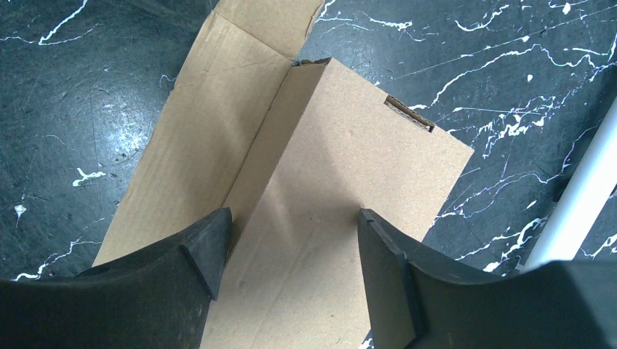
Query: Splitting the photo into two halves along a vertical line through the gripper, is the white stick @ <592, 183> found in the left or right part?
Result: right
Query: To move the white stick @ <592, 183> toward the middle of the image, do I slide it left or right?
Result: left
